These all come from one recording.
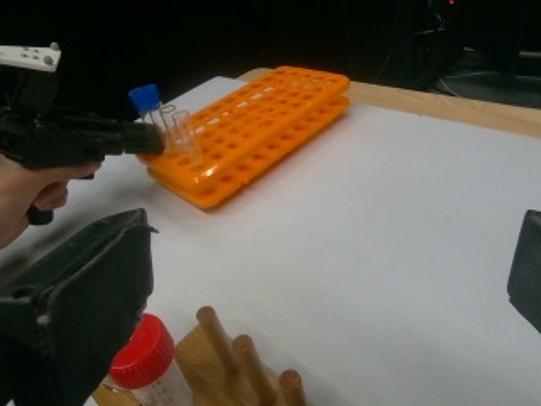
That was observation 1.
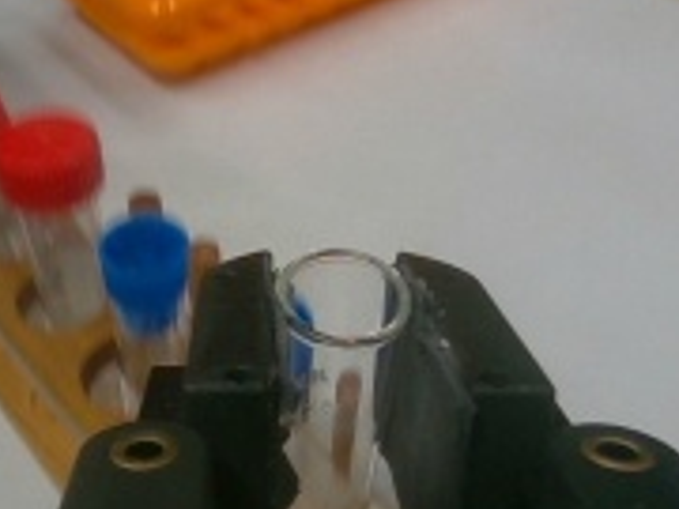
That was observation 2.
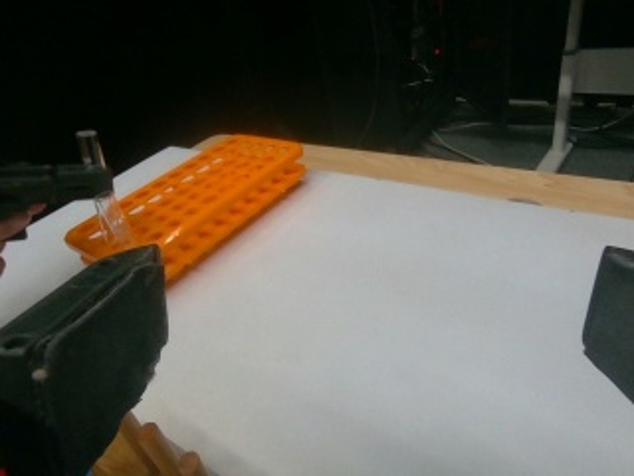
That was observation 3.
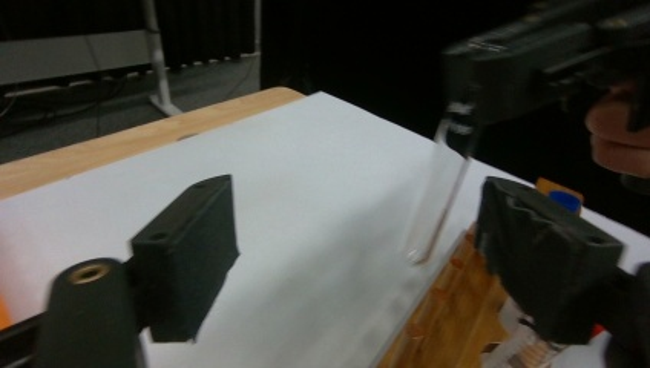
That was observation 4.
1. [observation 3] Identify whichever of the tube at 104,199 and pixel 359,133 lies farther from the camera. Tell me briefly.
Pixel 359,133 is farther.
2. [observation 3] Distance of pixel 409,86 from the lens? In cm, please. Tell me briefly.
Pixel 409,86 sits about 175.7 centimetres away.
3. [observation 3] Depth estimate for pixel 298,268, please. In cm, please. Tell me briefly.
Its depth is about 39.0 centimetres.
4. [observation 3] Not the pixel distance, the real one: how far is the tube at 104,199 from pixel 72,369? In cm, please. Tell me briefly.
They're about 33.1 centimetres apart.
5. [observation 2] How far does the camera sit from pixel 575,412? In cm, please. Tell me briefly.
Approximately 26.7 centimetres.
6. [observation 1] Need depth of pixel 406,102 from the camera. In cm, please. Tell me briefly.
It's 49.5 centimetres away.
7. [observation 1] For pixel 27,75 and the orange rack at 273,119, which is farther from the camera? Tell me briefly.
Looks like the orange rack at 273,119.
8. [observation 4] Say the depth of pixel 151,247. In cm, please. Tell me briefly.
Its depth is about 6.5 centimetres.
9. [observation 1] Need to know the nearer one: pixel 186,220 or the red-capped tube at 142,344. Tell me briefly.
Looks like the red-capped tube at 142,344.
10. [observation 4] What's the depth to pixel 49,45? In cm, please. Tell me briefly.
Its depth is about 129.0 centimetres.
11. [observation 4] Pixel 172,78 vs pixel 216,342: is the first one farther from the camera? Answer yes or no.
Yes
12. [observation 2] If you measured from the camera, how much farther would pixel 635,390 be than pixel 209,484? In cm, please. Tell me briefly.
Looks like 20.6 centimetres.
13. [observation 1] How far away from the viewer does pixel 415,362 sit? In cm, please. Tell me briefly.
Roughly 21.6 centimetres.
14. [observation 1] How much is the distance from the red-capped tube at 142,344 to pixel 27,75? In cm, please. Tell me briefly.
approx 24.6 centimetres
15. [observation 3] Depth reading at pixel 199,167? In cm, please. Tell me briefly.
50.3 centimetres from the camera.
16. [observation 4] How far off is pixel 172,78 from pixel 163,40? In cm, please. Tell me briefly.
Somewhere around 22.3 centimetres.
